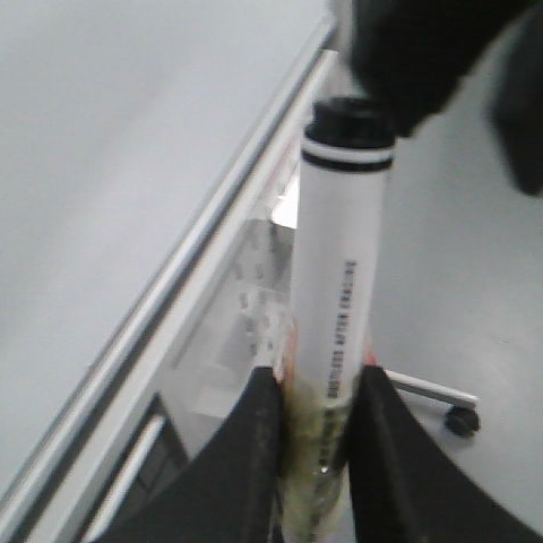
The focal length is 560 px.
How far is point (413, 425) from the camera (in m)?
0.089
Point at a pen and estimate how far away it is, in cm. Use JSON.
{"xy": [343, 248], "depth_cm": 8.7}
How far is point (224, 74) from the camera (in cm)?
37.8
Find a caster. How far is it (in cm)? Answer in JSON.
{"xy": [460, 421], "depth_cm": 105.4}
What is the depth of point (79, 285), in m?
0.273
